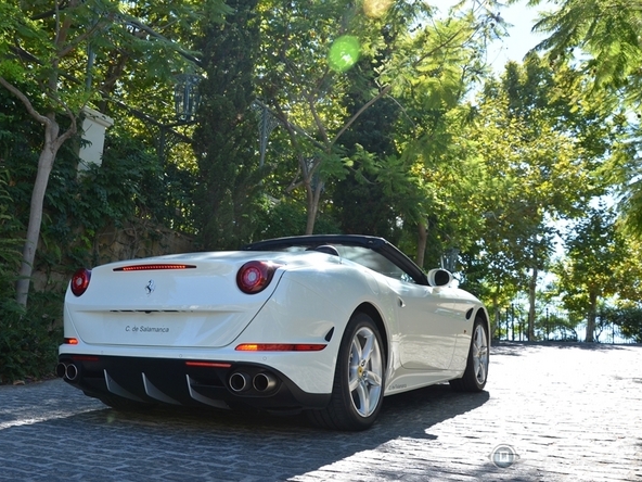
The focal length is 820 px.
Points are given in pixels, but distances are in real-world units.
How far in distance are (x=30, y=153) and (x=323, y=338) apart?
6.42m

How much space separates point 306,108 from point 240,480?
19.1m

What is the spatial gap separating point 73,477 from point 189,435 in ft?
4.25

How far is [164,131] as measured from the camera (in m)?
17.6

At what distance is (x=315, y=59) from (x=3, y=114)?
1171 centimetres

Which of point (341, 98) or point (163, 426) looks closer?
point (163, 426)

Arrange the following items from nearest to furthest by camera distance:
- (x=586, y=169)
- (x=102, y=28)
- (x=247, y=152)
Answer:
(x=102, y=28), (x=247, y=152), (x=586, y=169)

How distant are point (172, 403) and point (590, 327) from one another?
34.0m

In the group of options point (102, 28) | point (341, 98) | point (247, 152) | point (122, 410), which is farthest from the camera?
point (341, 98)

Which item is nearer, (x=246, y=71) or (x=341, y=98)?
(x=246, y=71)

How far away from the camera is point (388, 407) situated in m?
6.88

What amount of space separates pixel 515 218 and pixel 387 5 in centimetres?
2165

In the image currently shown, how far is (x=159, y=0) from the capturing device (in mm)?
11092

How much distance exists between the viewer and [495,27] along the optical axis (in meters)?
10.6

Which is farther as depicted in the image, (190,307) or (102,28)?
(102,28)

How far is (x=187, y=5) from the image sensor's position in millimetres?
11361

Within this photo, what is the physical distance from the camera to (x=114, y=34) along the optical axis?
10543 mm

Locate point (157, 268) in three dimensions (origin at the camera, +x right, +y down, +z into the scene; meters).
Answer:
(-1.06, 0.18, 5.37)

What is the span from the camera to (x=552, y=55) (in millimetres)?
6593

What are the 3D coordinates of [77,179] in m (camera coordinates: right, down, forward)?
(-3.26, -0.82, 11.09)

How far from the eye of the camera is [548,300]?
47.4m

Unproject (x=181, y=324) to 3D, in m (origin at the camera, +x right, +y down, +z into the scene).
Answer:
(-0.87, 0.52, 5.17)

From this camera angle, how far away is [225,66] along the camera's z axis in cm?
1628
